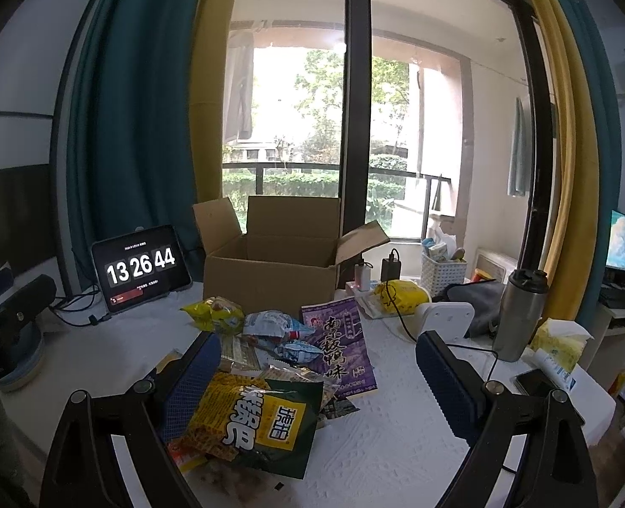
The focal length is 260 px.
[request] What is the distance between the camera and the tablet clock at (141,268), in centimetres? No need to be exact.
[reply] 55 cm.
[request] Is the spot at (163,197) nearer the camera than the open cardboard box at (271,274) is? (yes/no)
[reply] No.
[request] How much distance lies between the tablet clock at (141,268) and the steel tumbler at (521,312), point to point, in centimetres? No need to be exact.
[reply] 81 cm.
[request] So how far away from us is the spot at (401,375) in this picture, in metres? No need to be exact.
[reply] 0.37 m.
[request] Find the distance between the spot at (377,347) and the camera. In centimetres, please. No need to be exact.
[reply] 45 cm.
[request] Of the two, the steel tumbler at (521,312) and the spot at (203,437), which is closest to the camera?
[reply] The spot at (203,437).
